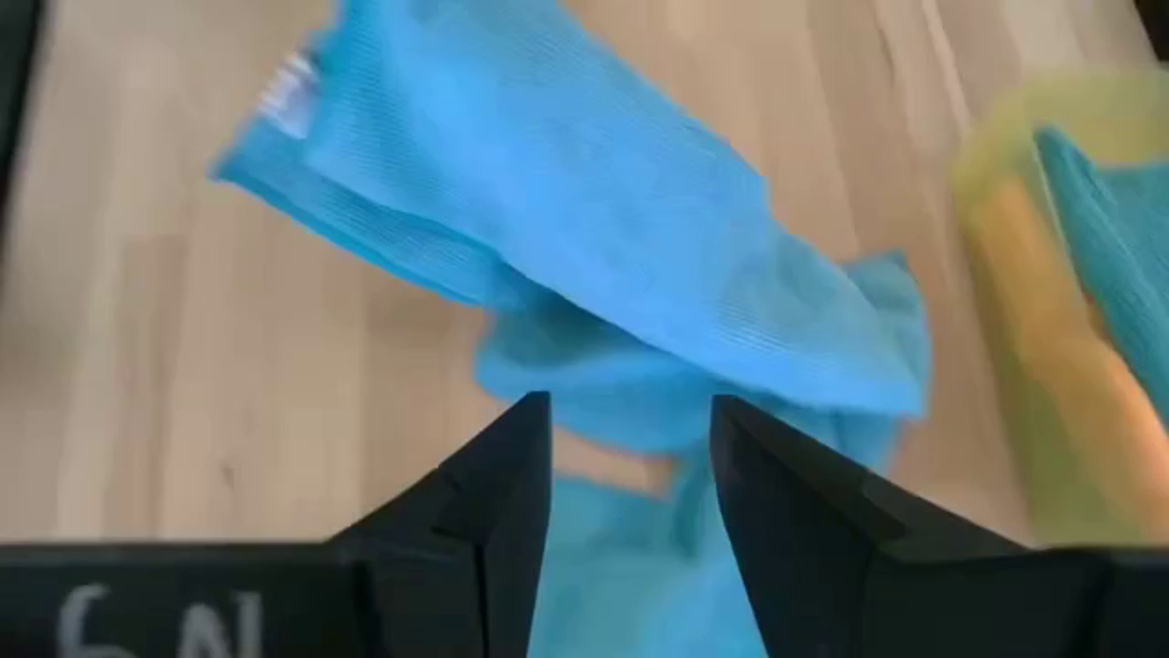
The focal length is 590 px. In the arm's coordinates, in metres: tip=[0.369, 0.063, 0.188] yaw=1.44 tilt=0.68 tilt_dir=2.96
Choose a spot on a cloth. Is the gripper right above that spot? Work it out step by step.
Cloth: at (461, 139)
Going straight down, the gripper lands at: (595, 490)
Gap right in the picture ≈ -0.047 m
Gap up in the picture ≈ 0.093 m
Picture right, in the arm's axes = (cos(yaw), sin(yaw)) = (cos(1.44), sin(1.44)) = (0.130, 0.991)
Picture up, in the arm's axes = (-sin(yaw), cos(yaw)) = (-0.991, 0.130)
Move = gap right × picture right + gap up × picture up = -0.047 × (0.130, 0.991) + 0.093 × (-0.991, 0.130) = (-0.098, -0.034) m
Target = tip + move = (0.369, 0.063) + (-0.098, -0.034) = (0.271, 0.029) m
Distance to move = √((-0.098)² + (-0.034)²) = 0.104 m
Lined up (within 0.02 m)? 0.104 ≥ 0.02, so no
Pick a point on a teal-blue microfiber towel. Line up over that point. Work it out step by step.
Teal-blue microfiber towel: at (1109, 200)
Going straight down, the gripper lands at: (595, 490)
Gap right in the picture ≈ 0.273 m
Gap up in the picture ≈ 0.148 m
Picture right, in the arm's axes = (cos(yaw), sin(yaw)) = (cos(1.44), sin(1.44)) = (0.130, 0.991)
Picture up, in the arm's axes = (-sin(yaw), cos(yaw)) = (-0.991, 0.130)
Move = gap right × picture right + gap up × picture up = 0.273 × (0.130, 0.991) + 0.148 × (-0.991, 0.130) = (-0.111, 0.290) m
Target = tip + move = (0.369, 0.063) + (-0.111, 0.290) = (0.258, 0.353) m
Distance to move = √((-0.111)² + 0.290²) = 0.311 m
Lined up before the move (within 0.02 m)? 0.311 ≥ 0.02, so no
